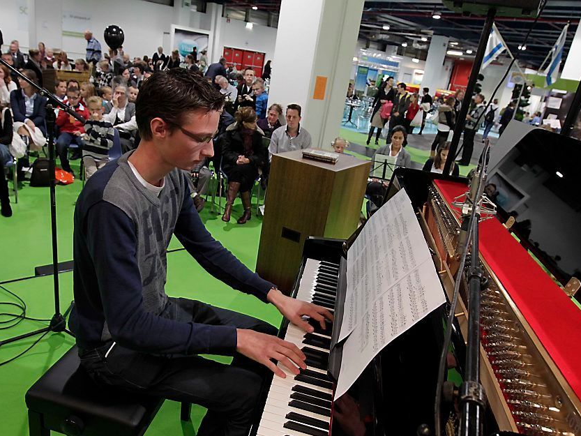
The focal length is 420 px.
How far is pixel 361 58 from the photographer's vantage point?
19664 mm

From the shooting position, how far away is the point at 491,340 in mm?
1286

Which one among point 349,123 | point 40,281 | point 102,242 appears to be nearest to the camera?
point 102,242

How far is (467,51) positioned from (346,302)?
1073 inches

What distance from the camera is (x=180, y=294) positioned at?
11.5ft

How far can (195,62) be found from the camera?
1284cm

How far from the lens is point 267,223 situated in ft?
11.6

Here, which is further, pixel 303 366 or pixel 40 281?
pixel 40 281

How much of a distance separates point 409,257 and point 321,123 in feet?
19.0

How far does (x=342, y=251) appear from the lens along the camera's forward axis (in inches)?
88.1

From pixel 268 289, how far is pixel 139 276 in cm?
64

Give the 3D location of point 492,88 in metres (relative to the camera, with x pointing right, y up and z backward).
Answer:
(11.78, 7.56, -24.67)

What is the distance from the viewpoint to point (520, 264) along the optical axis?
64.4 inches

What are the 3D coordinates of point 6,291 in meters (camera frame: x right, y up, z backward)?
(-2.22, -0.57, -3.19)

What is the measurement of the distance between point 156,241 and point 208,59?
67.2ft

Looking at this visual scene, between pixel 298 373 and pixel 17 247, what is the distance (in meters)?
3.58

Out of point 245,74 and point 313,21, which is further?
point 245,74

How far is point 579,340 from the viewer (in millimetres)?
1196

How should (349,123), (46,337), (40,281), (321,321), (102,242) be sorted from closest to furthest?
(102,242) → (321,321) → (46,337) → (40,281) → (349,123)

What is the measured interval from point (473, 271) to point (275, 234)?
265 cm

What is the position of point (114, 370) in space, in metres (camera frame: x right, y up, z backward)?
(-0.65, -0.56, -1.51)

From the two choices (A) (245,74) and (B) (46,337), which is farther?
(A) (245,74)

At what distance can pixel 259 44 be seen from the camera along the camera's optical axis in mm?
21995
